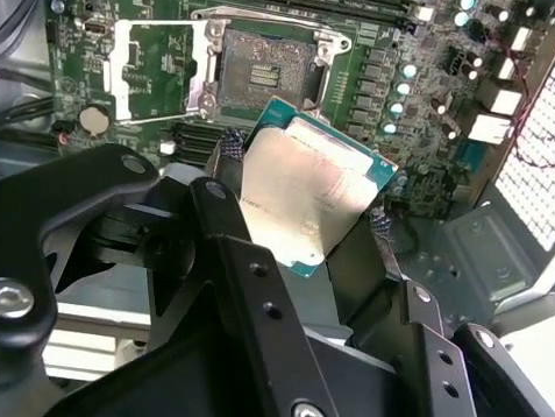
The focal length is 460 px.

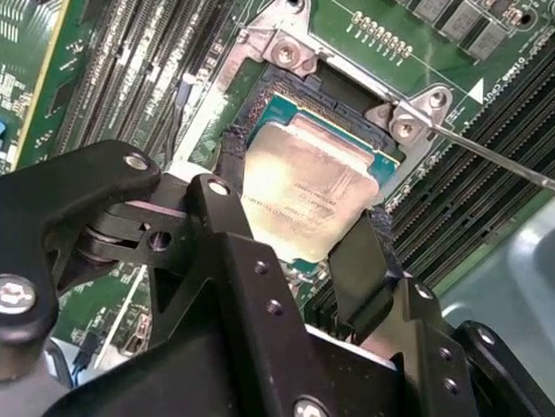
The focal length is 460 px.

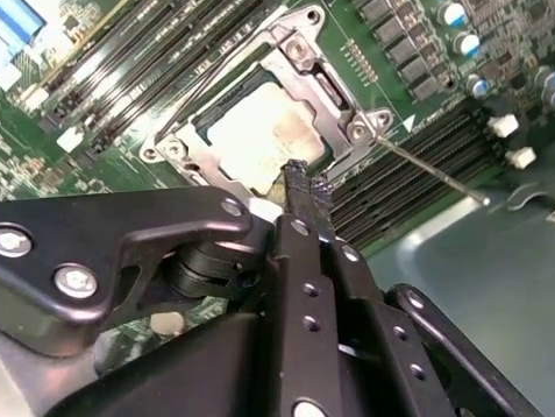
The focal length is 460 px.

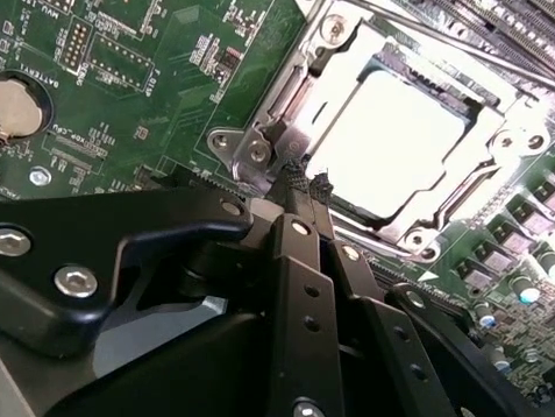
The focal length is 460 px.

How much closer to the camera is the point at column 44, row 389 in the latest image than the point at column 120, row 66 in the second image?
3.3 in

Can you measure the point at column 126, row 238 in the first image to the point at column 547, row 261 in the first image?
~8.9 in

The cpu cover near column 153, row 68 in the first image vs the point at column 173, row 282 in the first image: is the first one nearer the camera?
No

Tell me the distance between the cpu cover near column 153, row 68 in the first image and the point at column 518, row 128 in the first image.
~9.4 in

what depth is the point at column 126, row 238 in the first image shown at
~4.0 in

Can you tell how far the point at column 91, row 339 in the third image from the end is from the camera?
~8.7 in

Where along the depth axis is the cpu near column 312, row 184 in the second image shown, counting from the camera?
~5.7 in

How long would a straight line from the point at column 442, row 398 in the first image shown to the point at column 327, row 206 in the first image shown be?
~3.1 in

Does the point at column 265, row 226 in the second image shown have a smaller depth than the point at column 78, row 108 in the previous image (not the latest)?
Yes

